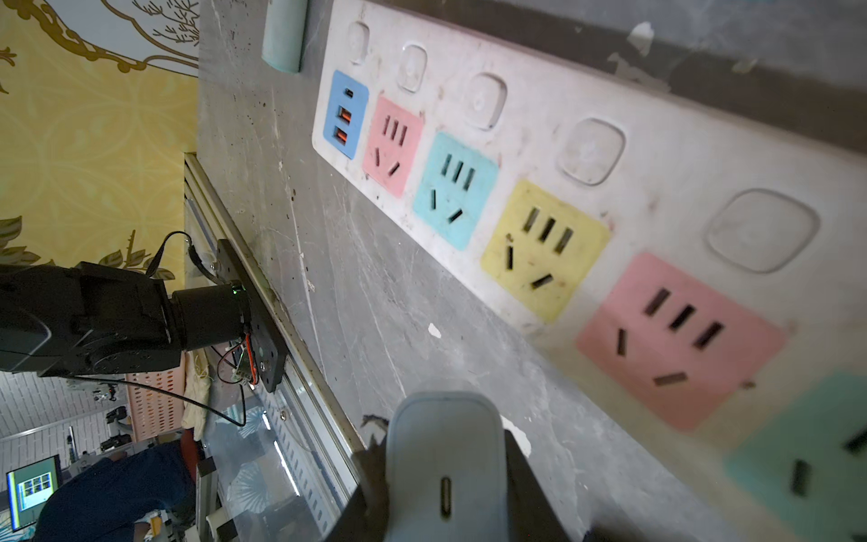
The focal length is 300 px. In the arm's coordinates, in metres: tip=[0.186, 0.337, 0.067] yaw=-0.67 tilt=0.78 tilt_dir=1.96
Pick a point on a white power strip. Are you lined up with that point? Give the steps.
White power strip: pixel (540, 154)
Where the gripper would land if lowered straight down: (529, 378)
Error right in the picture ≈ 0.016 m
Error up in the picture ≈ 0.085 m
Picture right, in the arm's axes = (cos(yaw), sin(yaw)) = (cos(-0.67), sin(-0.67)) = (0.784, -0.621)
Picture up, in the arm's axes = (-sin(yaw), cos(yaw)) = (0.621, 0.784)
Move = error right × picture right + error up × picture up = 0.016 × (0.784, -0.621) + 0.085 × (0.621, 0.784) = (0.065, 0.057) m
New position = tip + move = (0.186, 0.337) + (0.065, 0.057) = (0.251, 0.394) m
Length of the move = √(0.065² + 0.057²) = 0.086 m
Lined up (within 0.02 m)? 0.086 ≥ 0.02, so no
